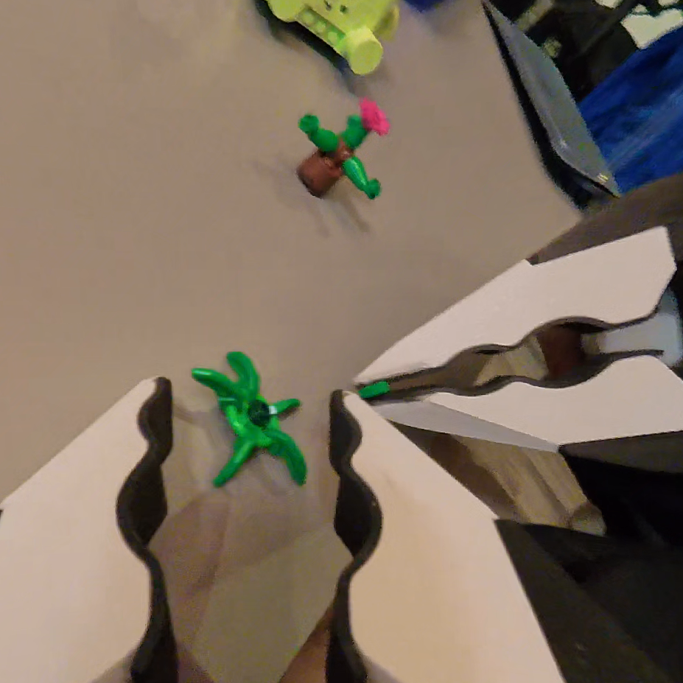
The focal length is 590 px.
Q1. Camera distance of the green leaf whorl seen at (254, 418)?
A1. 17.1 cm

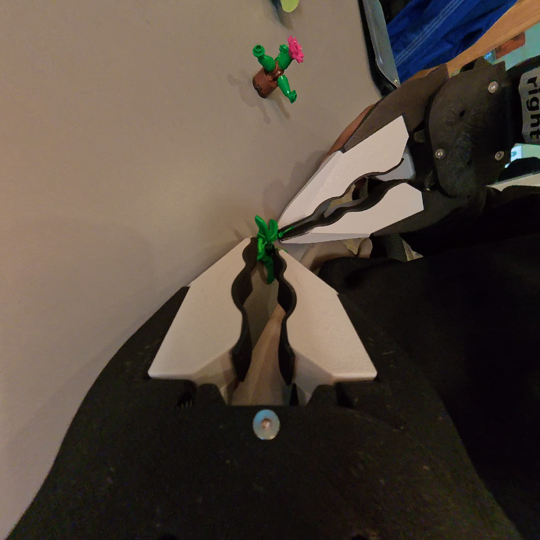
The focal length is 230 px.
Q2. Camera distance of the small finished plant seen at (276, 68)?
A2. 15.9 cm

